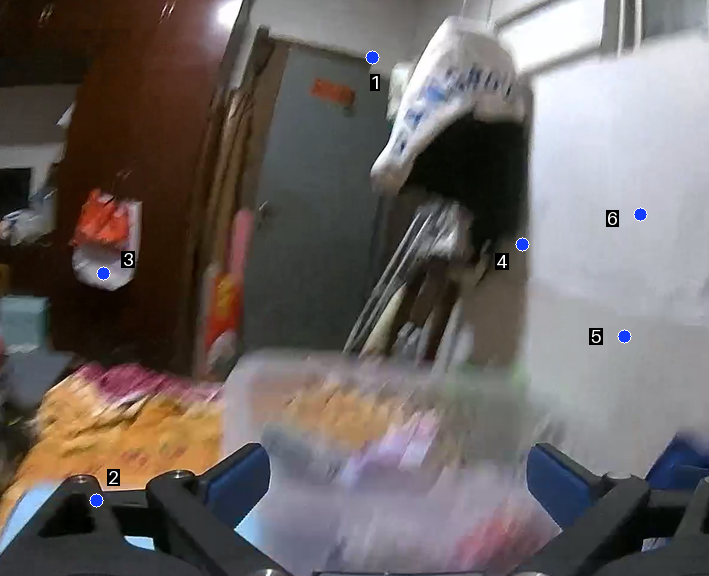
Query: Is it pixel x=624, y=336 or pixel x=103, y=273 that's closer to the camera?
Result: Pixel x=624, y=336.
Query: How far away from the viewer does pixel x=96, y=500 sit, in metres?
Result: 0.08 m.
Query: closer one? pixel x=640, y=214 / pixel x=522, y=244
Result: Pixel x=640, y=214.
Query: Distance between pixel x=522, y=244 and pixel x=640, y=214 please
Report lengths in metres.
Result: 0.46 m.
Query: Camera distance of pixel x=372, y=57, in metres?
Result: 2.77 m.
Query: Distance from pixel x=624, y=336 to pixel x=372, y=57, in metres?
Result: 2.59 m.
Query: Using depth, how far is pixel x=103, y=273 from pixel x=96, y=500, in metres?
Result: 2.31 m.
